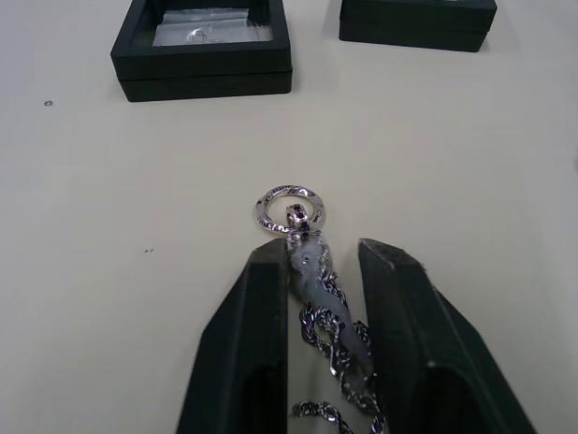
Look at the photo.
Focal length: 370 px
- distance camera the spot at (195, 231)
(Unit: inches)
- Roughly 4.4 in.
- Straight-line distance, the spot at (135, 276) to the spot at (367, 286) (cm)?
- Roughly 6.4 cm.
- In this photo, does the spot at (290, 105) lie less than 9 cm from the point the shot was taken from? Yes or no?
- no
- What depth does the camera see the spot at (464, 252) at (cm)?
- Maybe 10.5 cm.
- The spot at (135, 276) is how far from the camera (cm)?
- Close to 10.4 cm.
